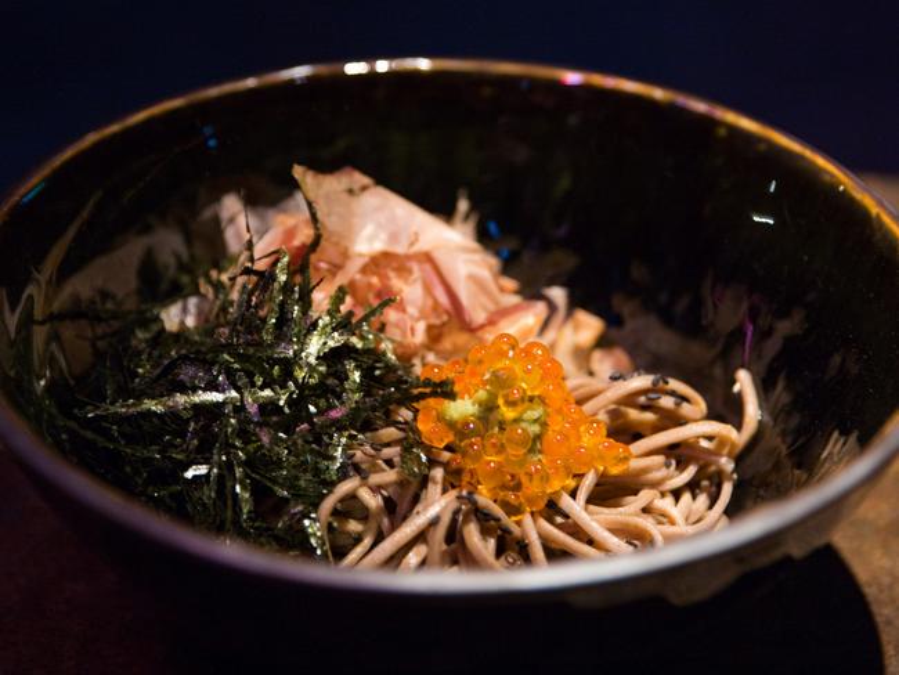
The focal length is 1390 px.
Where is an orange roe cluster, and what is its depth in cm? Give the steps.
Pixel: (513, 425)
Endpoints: (422, 372), (613, 475)
Size in the image = sqrt((613 - 422)^2 + (475 - 372)^2) = 217 px
Actual size ≈ 3.9 cm
Distance from the camera = focal length * actual size / size in the image = 1390 * 3.9 / 217 = 25.0 cm
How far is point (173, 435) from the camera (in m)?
0.26
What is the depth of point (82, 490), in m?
0.20
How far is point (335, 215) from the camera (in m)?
0.30
